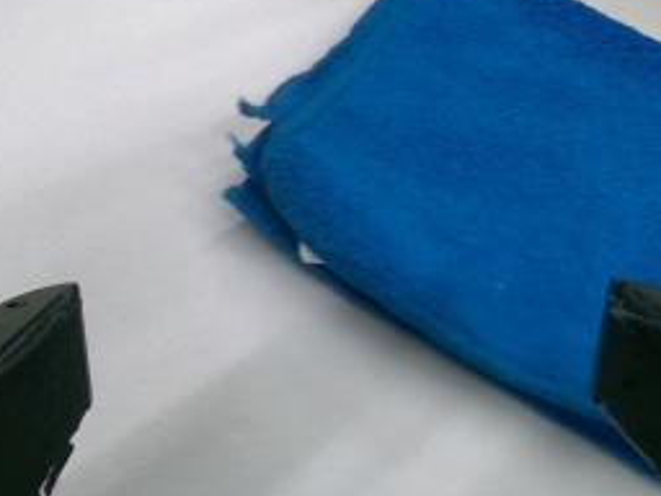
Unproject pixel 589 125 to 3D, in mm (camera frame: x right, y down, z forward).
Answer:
(89, -42, 203)

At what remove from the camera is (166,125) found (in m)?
0.18

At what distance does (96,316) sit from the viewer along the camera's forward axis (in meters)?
0.14

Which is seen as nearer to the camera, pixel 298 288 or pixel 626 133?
pixel 298 288

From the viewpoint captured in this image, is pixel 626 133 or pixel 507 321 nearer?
pixel 507 321

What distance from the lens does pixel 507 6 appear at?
0.22 meters

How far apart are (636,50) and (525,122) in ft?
0.20

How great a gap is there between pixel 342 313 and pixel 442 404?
3.6 cm

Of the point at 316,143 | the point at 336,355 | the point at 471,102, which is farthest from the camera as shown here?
the point at 471,102

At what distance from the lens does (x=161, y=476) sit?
0.12 m

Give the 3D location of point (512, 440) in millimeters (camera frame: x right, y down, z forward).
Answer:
(46, 50, 146)

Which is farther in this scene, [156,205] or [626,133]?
[626,133]

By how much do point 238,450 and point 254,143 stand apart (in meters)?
0.09

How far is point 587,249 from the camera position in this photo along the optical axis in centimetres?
17.6

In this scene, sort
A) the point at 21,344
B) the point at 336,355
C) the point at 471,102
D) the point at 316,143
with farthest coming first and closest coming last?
the point at 471,102
the point at 316,143
the point at 336,355
the point at 21,344

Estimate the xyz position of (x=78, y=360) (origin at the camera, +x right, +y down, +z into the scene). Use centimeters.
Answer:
(-4.2, 1.9, 9.0)

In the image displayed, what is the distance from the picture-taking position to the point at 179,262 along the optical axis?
0.512 ft

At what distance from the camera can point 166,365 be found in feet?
0.46

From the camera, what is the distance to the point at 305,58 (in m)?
0.21

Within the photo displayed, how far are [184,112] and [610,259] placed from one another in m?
0.14

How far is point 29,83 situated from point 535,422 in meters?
0.19

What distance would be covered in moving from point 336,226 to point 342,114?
4.5 centimetres

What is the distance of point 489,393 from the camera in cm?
15.2
